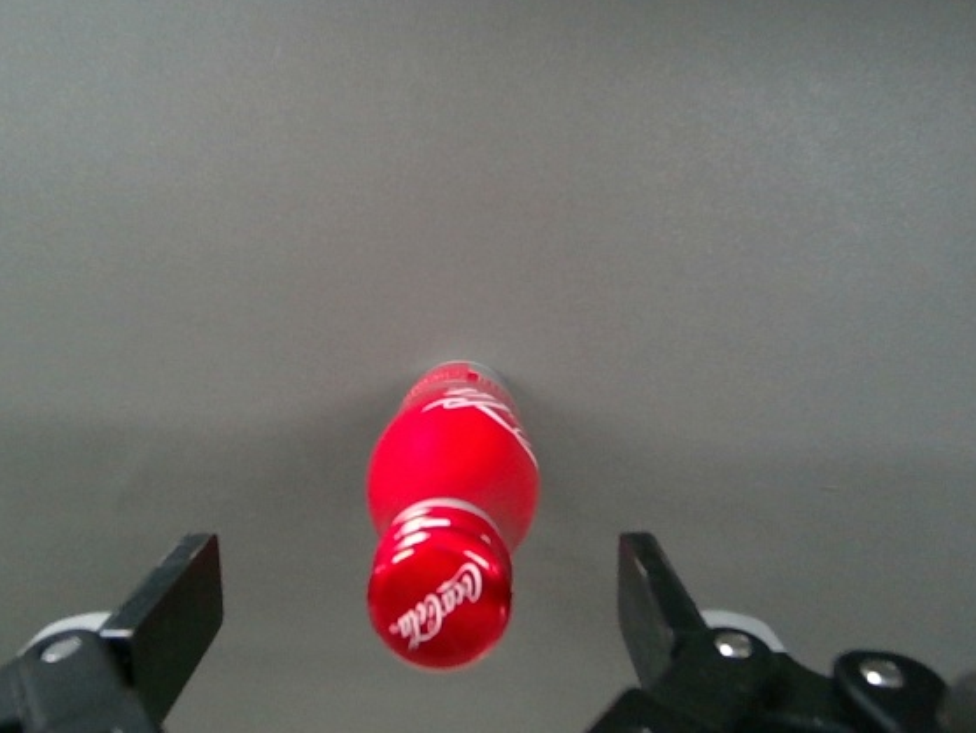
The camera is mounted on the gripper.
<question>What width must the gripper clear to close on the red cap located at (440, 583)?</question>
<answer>Something like 1.2 in.</answer>
